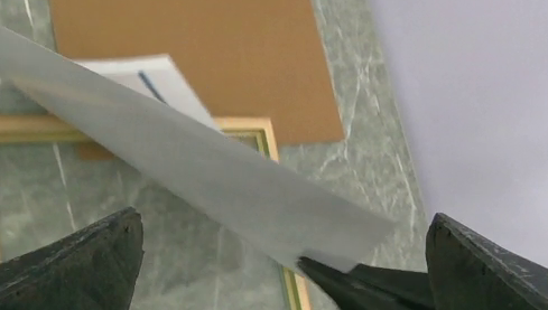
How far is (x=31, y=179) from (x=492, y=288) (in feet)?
1.419

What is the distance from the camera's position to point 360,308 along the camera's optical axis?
23.8cm

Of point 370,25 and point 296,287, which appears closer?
point 296,287

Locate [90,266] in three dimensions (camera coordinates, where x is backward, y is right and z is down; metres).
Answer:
(-0.114, -0.042, 0.026)

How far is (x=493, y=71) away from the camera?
0.796 m

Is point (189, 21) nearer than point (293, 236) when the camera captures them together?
No

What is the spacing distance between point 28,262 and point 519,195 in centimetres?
82.5

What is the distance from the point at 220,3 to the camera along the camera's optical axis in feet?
2.117

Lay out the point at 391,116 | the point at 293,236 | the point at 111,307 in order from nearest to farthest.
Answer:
1. the point at 111,307
2. the point at 293,236
3. the point at 391,116

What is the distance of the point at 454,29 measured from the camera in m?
0.840

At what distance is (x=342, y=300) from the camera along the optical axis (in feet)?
0.806

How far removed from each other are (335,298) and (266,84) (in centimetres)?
44.9

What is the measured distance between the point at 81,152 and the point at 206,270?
0.588ft

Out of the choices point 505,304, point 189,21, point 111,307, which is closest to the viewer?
point 505,304

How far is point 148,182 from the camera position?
1.683 feet

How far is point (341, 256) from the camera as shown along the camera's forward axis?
0.805ft

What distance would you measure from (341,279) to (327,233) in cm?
2.4

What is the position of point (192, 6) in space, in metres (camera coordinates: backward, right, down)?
(-0.613, -0.101, -0.186)

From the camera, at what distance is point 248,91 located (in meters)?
0.637

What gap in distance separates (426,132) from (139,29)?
1.847 feet

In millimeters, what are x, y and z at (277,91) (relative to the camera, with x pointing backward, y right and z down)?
(-673, 6, -88)

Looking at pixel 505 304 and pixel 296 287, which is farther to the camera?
pixel 296 287

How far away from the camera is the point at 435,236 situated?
0.447 feet
